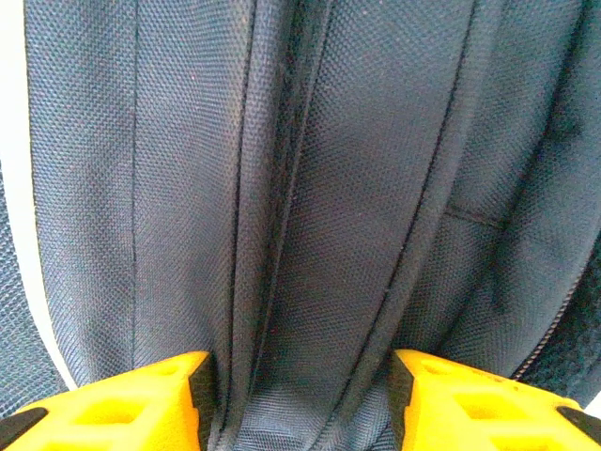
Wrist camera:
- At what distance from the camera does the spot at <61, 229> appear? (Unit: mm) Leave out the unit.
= 87
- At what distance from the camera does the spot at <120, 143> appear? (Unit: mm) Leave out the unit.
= 80
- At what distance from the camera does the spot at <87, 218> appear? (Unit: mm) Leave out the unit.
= 86
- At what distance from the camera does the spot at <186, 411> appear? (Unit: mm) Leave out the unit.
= 75
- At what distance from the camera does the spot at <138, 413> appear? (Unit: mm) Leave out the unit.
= 69
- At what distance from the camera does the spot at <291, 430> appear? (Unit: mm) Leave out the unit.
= 106
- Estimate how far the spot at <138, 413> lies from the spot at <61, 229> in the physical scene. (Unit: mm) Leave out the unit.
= 47
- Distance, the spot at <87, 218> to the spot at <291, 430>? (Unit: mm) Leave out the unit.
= 79
